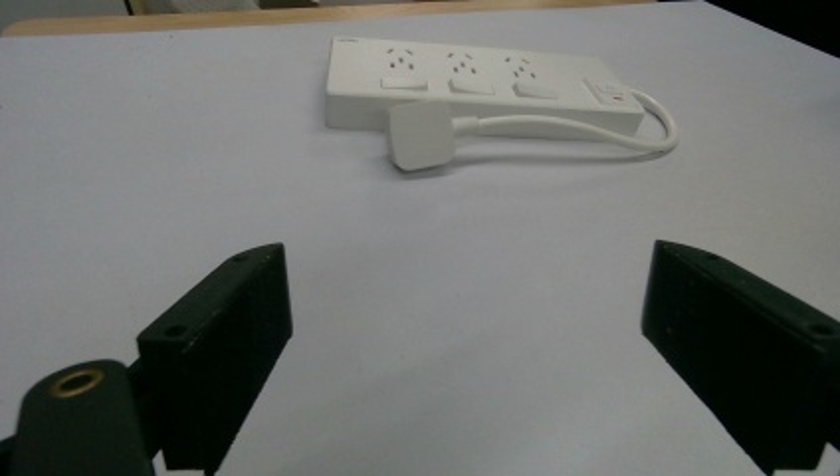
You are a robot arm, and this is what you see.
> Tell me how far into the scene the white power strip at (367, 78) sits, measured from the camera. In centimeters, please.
The distance from the camera to the white power strip at (367, 78) is 27.5 centimetres.
